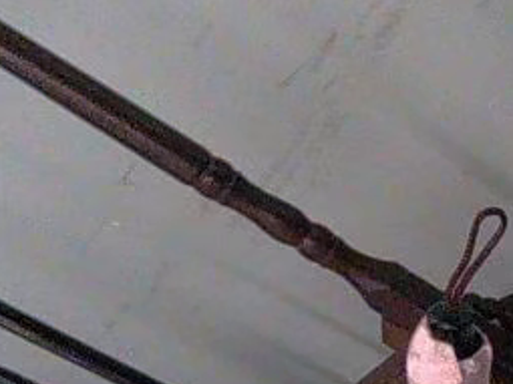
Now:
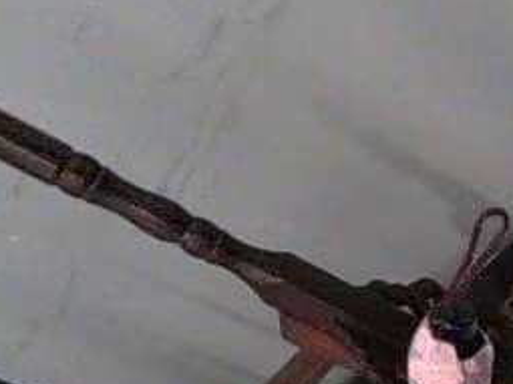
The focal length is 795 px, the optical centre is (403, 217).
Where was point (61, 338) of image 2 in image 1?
[147, 321]
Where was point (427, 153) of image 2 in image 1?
out of view
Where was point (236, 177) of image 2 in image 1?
[331, 182]
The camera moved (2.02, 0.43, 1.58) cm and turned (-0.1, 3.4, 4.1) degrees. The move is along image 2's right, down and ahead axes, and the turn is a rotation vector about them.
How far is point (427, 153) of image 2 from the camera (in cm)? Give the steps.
Match in image 1: out of view, so can't triangulate
Depth ~ 38.6 cm
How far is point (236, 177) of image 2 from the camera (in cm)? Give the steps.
Match in image 1: (331, 182)
Lens distortion: small
Corrected for the turn = (331, 182) rotated by (0.1, -3.4, -4.1) degrees = (281, 187)
Parallax in x = 281 - 236 = 45 px
Pixels from centre = 281 - 403 = -122 px
Depth = (focal length * move right - pixels from centre * move ahead) / parallax = (795 * 2.02 - (-122) * 1.58) / 45 = (1605.9 - (-192.76)) / 45 = 1798.66 / 45 = 40.0 cm
